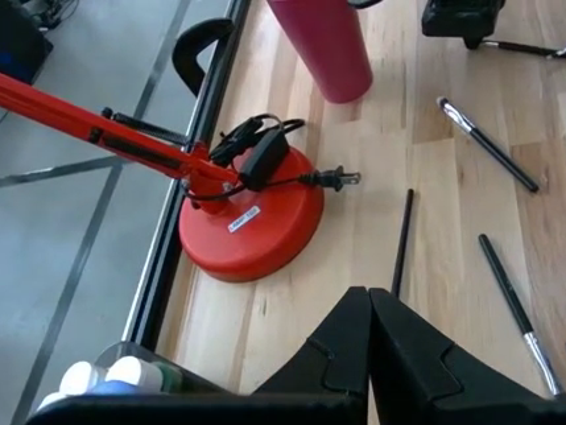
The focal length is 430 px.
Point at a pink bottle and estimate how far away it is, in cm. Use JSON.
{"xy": [319, 21], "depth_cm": 37.2}
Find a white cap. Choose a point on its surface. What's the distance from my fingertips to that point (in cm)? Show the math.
Where the fingertips would meet: at (369, 316), depth: about 11.0 cm
White cap: at (135, 371), depth: about 25.9 cm
Forward = object depth - fingertip depth = 25.9 - 11.0 = 14.9 cm
Right of the fingertips: about -12.9 cm
Down from the fingertips: about 6.0 cm
Total distance = sqrt(forward^2 + right^2 + down^2) = sqrt(14.9^2 + (-12.9)^2 + 6.0^2) = 20.6 cm
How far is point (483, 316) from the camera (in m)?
0.302
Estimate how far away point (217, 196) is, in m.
0.370
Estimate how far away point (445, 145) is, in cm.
38.4
